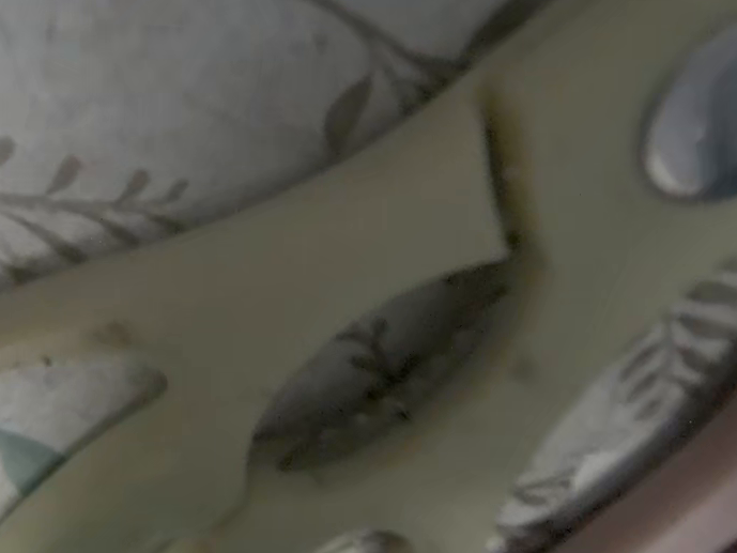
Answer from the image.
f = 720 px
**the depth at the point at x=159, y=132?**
0.068 metres

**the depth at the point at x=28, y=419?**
0.081 metres

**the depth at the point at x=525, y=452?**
0.092 metres

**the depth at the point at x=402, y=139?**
0.071 metres

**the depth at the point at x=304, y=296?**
0.073 metres

